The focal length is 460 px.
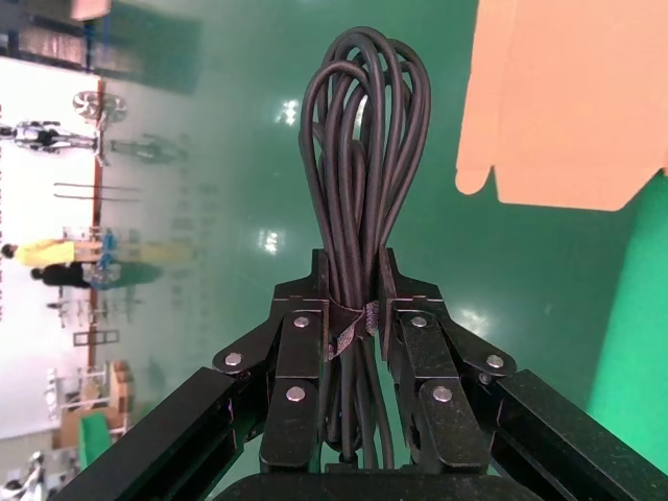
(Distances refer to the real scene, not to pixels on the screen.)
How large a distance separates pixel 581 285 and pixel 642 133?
0.150 meters

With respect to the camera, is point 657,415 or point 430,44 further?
point 430,44

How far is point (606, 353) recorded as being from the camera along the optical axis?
1.404 ft

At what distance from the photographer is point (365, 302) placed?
15.6 cm

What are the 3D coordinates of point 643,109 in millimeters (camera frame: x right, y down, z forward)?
(279, -128, 411)

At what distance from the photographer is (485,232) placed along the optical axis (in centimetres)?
54.3

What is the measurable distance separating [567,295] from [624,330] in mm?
61

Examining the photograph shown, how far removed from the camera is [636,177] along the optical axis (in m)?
0.414

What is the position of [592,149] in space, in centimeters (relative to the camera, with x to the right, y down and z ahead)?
(25.2, -9.8, 44.5)

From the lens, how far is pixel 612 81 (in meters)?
0.433

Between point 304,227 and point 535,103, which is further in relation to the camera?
point 304,227

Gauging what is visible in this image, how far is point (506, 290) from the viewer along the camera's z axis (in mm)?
520

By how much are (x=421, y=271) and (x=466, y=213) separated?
108 millimetres

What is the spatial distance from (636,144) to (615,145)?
0.017 meters

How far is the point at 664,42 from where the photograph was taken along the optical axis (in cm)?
40.1

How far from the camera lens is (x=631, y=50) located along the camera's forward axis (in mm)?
420

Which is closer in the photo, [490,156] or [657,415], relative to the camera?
[657,415]
